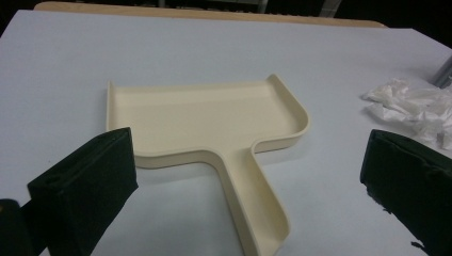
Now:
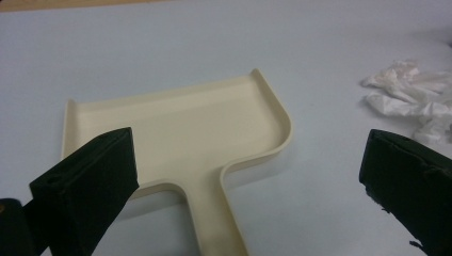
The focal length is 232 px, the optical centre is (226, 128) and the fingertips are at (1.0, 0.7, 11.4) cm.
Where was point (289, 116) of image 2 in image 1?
[306, 111]
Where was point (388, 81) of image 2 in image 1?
[385, 95]
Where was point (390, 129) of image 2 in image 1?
[390, 130]
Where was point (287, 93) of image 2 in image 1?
[299, 97]
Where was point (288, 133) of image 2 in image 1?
[305, 124]
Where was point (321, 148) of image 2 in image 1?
[332, 142]
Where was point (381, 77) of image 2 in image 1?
[378, 91]
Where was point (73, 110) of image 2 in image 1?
[112, 90]
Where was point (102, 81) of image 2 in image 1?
[136, 72]
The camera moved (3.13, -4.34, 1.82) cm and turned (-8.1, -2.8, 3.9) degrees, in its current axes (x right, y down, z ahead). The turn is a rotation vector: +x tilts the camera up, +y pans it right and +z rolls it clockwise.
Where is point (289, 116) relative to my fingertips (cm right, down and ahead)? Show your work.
Same point in image 1: (306, 111)
Lens distortion: small
Corrected for the turn = (306, 111) rotated by (8.1, 2.8, -3.9) degrees = (318, 71)
Shift in y = 71 − 116 = -45 px
Pixels from centre = 71 − 128 = -57 px
Depth = (focal length × move down − pixels from centre × move ahead) ÷ shift = (232 × (-4.34) − (-57) × 1.82) ÷ (-45) = (-1006.88 − (-103.74)) ÷ (-45) = -903.14 ÷ (-45) = 20.1 cm
Right of the camera = (x − centre x) × depth ÷ focal length = (289 − 226) × 20.1 ÷ 232 = 5.5 cm
Down from the camera = (y − centre y) × depth ÷ focal length = (116 − 128) × 20.1 ÷ 232 = -1.0 cm
Offset = (right, down, depth) − fingertips = (5.5, -1.0, 20.1) − (1.0, 0.7, 11.4) = (4.5, -1.7, 8.7) cm
Would the fingertips close on that exact spot? no
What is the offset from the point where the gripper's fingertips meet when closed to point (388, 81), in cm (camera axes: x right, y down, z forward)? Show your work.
Same point in image 1: (385, 95)
Lens distortion: small
Corrected for the turn = (385, 95) rotated by (8.1, 2.8, -3.9) degrees = (404, 47)
Shift in y = 47 − 81 = -34 px
Pixels from centre = 47 − 128 = -81 px
Depth = (focal length × move down − pixels from centre × move ahead) ÷ shift = (232 × (-4.34) − (-81) × 1.82) ÷ (-34) = (-1006.88 − (-147.42)) ÷ (-34) = -859.46 ÷ (-34) = 25.3 cm
Right of the camera ≈ 17.9 cm
Down from the camera ≈ -5.2 cm
Offset = (right, down, depth) − fingertips = (17.9, -5.2, 25.3) − (1.0, 0.7, 11.4) = (16.9, -5.9, 13.9) cm
Would the fingertips close on that exact spot? no
